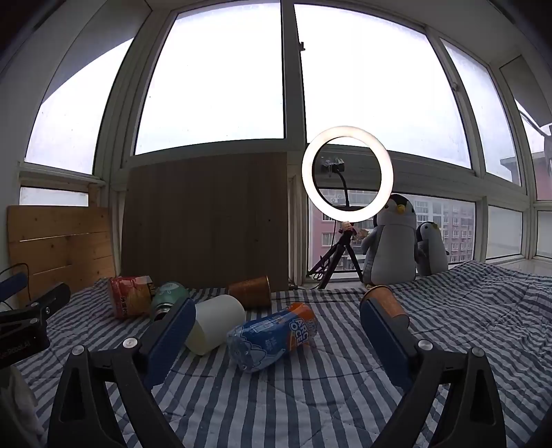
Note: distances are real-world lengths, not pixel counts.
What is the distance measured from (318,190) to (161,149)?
1.904ft

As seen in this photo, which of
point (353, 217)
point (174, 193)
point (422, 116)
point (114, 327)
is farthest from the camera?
point (422, 116)

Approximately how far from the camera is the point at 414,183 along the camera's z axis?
61.9cm

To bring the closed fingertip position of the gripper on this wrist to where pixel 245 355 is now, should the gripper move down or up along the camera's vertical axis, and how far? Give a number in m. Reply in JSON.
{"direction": "down", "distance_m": 0.103}

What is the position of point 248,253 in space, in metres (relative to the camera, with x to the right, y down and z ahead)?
(-0.075, 0.038, 0.569)

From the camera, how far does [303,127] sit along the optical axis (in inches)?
24.36

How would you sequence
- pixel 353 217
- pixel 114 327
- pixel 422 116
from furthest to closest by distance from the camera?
1. pixel 422 116
2. pixel 353 217
3. pixel 114 327

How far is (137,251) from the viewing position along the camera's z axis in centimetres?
57.6

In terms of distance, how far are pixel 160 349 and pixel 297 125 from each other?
69.6cm

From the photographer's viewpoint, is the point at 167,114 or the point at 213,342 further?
the point at 167,114

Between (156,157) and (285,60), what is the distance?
0.603m

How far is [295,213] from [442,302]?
48.5cm

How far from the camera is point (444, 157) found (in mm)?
648

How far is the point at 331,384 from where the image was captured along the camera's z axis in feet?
0.674

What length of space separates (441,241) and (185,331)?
796 mm

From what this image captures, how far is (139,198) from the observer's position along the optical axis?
58.7 cm

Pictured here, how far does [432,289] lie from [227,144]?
753 mm

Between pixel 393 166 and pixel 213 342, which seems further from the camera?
pixel 393 166

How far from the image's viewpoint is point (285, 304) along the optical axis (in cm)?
46.6

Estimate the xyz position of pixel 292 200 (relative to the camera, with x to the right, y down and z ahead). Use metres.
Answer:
(0.046, -0.115, 0.634)

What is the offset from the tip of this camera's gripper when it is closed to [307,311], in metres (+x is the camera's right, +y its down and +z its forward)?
(0.044, 0.070, 0.169)

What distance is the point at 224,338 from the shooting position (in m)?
0.286

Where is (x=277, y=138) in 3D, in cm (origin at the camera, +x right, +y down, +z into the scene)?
(0.4, -31.7, 62.0)

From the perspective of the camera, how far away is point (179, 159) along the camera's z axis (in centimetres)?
59.2

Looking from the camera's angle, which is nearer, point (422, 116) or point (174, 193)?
point (174, 193)

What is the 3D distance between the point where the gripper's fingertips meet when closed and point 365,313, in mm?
55

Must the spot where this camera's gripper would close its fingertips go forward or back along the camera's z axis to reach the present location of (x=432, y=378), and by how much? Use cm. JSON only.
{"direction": "back", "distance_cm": 8.6}
